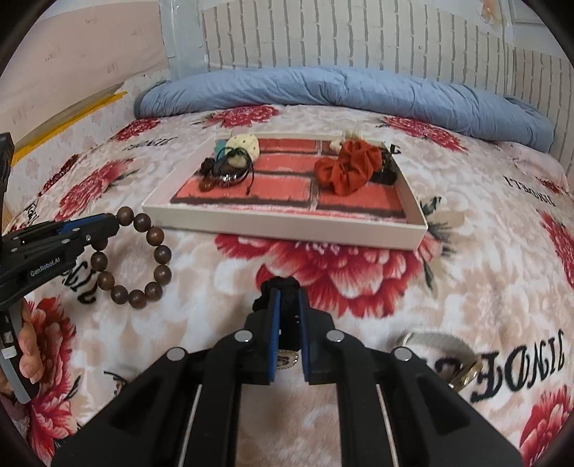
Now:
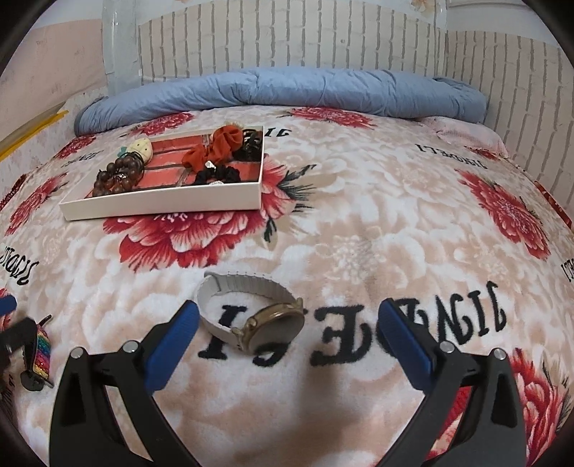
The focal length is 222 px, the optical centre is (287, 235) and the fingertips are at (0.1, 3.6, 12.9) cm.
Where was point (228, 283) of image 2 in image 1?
[417, 338]
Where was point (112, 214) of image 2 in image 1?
[231, 231]
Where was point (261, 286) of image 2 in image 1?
[443, 340]
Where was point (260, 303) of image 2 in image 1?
[436, 353]
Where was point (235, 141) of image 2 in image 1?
[376, 162]
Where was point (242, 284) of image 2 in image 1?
[427, 338]
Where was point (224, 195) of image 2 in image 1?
[388, 234]
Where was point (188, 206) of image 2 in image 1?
[342, 238]
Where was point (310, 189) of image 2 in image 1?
[447, 229]
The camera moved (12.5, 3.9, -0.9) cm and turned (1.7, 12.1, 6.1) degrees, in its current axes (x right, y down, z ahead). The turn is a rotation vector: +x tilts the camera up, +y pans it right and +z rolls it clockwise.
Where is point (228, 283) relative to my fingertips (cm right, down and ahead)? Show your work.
Same point in image 1: (417, 338)
Lens distortion: too large to triangulate
Estimated depth ~ 16.5 cm
Right of the camera ~ -4.6 cm
Down from the camera ~ 3.7 cm
From the fingertips = (right, down, depth) - fingertips = (-4.6, 3.7, 16.5) - (0.1, 3.6, 12.9) = (-4.7, 0.1, 3.6) cm
Between the fingers? no
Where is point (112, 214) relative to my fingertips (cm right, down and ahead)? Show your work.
Same point in image 1: (231, 231)
Lens distortion: too large to triangulate
Estimated depth ~ 22.6 cm
Right of the camera ~ -23.4 cm
Down from the camera ~ -2.8 cm
From the fingertips = (right, down, depth) - fingertips = (-23.4, -2.8, 22.6) - (0.1, 3.6, 12.9) = (-23.5, -6.4, 9.7) cm
Between the fingers? no
